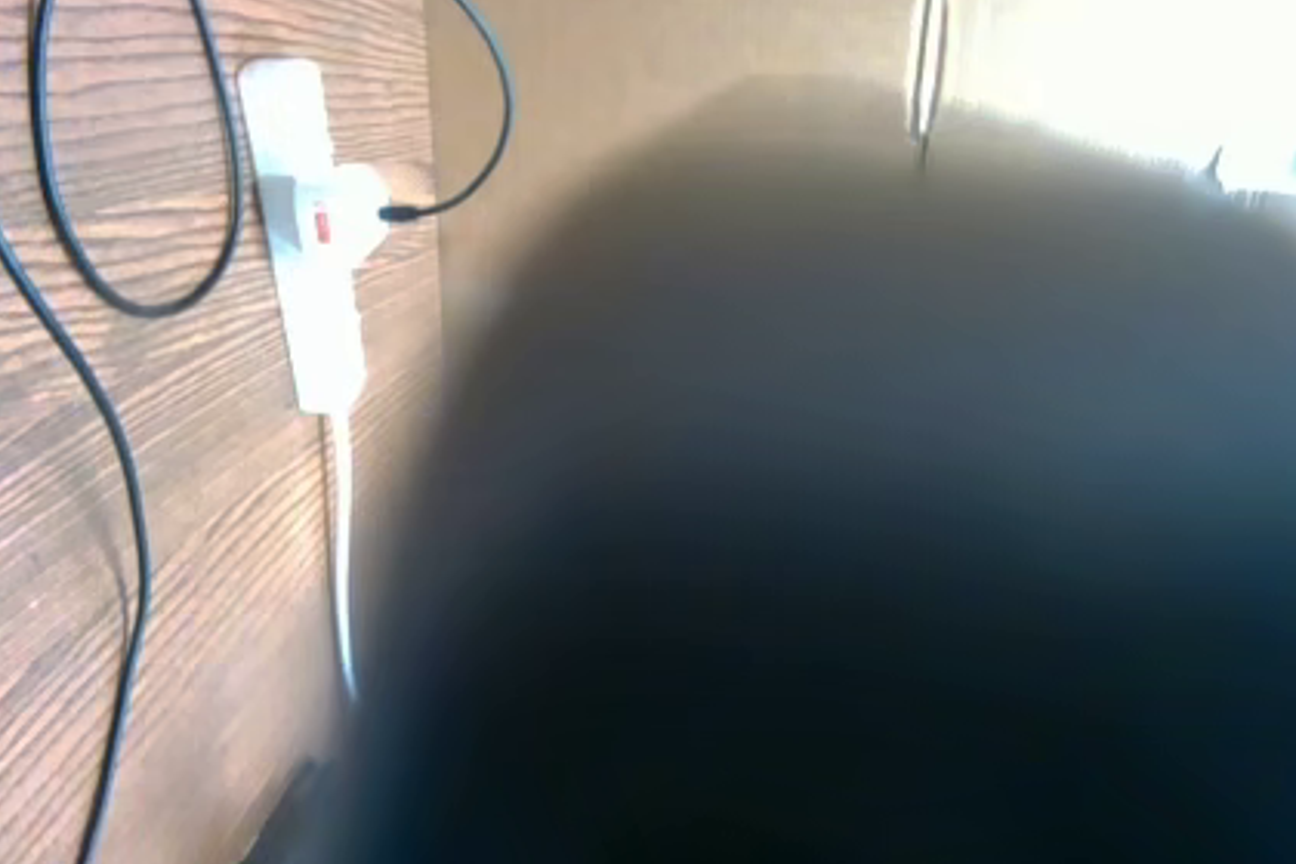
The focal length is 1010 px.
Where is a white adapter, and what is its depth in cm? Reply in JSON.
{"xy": [322, 199], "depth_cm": 55.7}
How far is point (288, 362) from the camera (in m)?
0.610
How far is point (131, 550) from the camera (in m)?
0.451
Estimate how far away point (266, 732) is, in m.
0.599
